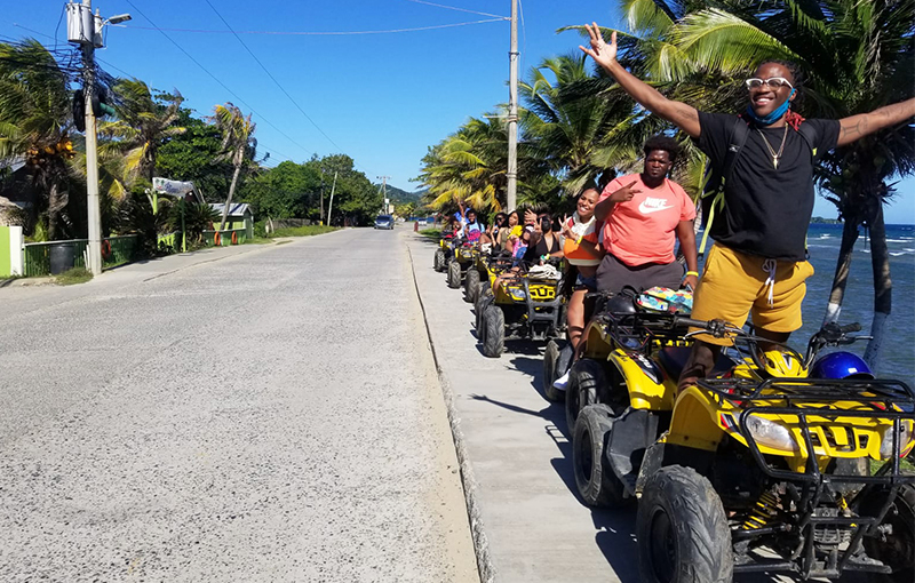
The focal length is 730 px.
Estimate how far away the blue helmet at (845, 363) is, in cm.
322.7
